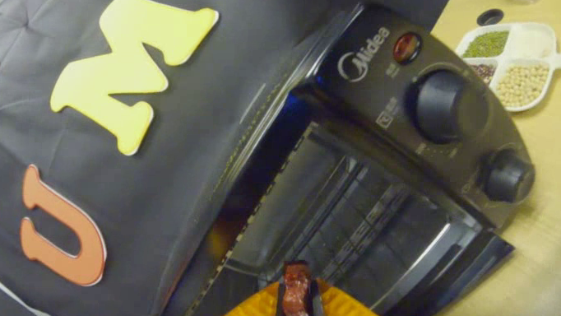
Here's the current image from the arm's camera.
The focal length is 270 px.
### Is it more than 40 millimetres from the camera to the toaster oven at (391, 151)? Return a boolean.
true

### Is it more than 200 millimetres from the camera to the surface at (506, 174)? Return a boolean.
false

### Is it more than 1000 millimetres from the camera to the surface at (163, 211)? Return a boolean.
false

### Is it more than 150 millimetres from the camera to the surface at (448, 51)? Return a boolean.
false

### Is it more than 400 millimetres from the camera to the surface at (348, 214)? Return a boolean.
false

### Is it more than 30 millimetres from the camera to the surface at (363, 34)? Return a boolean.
true

